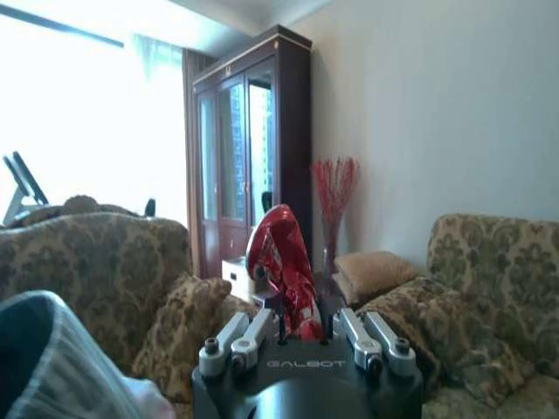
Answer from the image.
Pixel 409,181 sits 2.07 m from the camera.
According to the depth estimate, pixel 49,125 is 2.69 m from the camera.
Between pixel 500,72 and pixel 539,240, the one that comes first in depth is pixel 539,240.
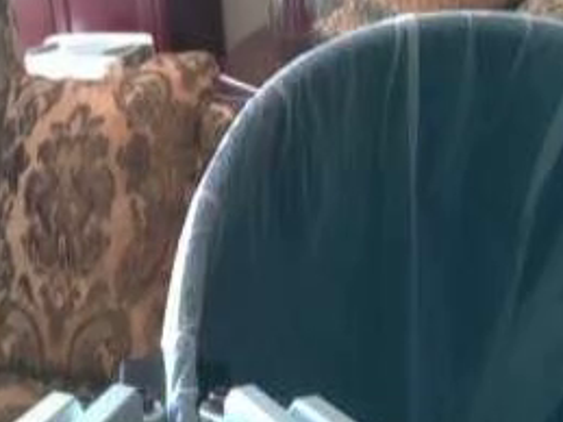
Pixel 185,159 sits 1.11 m from the camera.
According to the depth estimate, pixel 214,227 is 0.21 m from the camera.
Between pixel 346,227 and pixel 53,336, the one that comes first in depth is pixel 346,227.
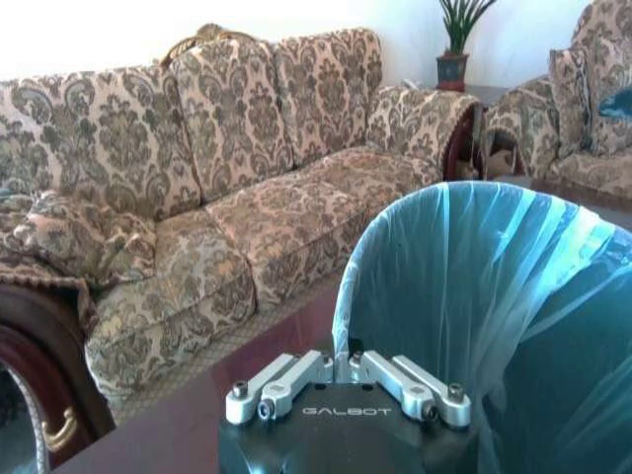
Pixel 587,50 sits 1.60 m from the camera.
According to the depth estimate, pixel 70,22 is 1.47 m from the camera.
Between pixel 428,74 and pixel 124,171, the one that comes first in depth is pixel 124,171.
